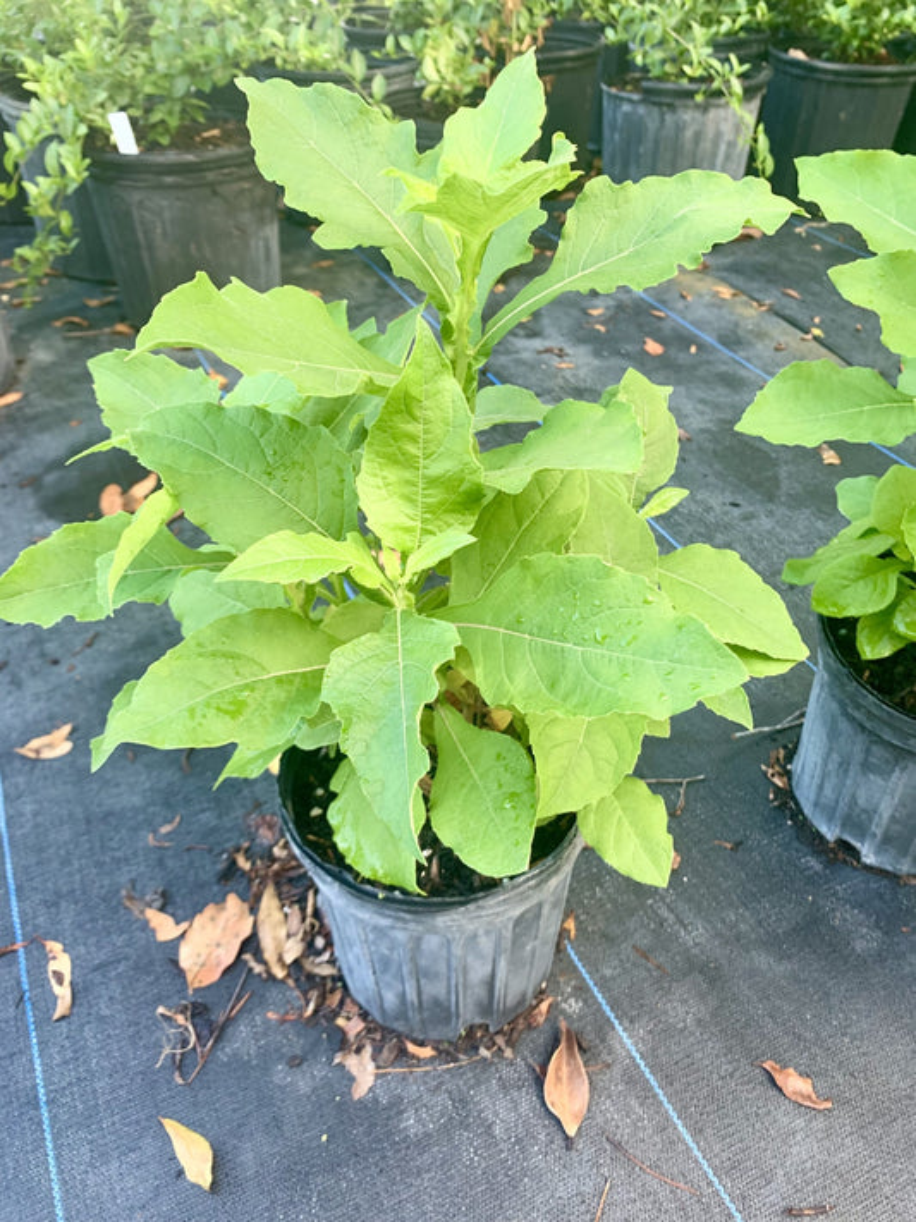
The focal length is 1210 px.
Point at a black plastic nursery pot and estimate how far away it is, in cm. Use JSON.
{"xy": [435, 934], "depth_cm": 105.1}
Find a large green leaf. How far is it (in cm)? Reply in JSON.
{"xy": [640, 236], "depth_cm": 89.2}
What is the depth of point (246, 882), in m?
1.365
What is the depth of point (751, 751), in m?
1.511
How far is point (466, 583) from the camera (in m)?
0.945
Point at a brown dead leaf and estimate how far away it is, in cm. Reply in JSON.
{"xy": [566, 1083], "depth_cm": 119.2}
